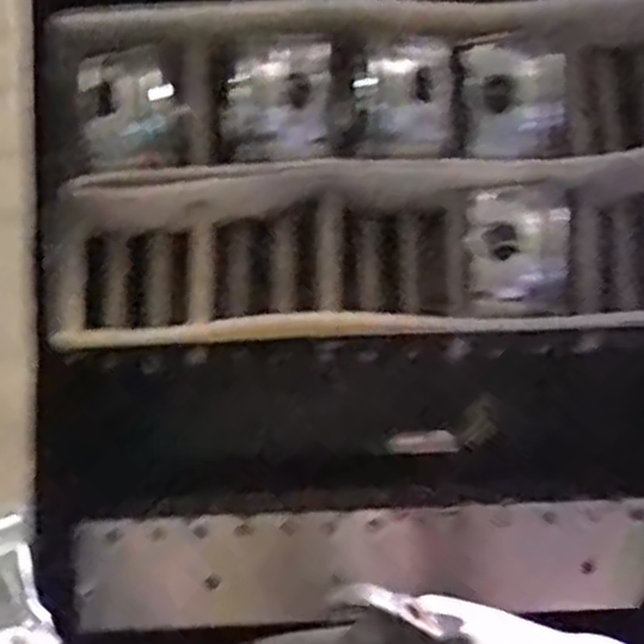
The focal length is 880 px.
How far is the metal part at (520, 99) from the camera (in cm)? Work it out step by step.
Edges: (511, 41), (511, 157)
Real size ≈ 7.1 cm
Size in pixels = 157 - 41 = 116 px
Depth = focal length * real size / size in pixels = 880 * 7.1 / 116 = 53.9 cm
